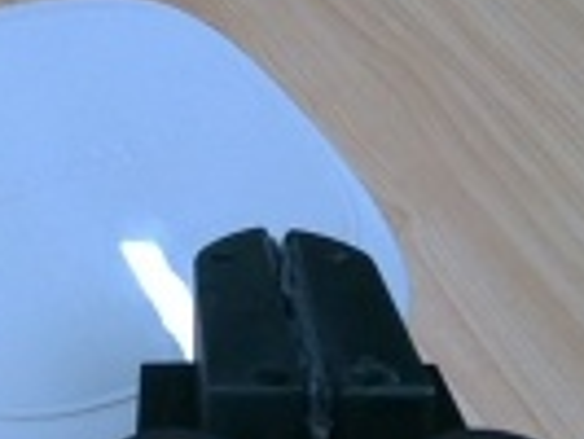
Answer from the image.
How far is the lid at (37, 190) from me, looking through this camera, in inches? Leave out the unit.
5.1
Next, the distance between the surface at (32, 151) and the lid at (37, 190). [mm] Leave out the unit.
7
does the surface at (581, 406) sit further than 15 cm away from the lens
yes
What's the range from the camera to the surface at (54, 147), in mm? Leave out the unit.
135
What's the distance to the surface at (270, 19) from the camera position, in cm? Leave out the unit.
36.0
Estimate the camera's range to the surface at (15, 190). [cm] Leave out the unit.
12.8
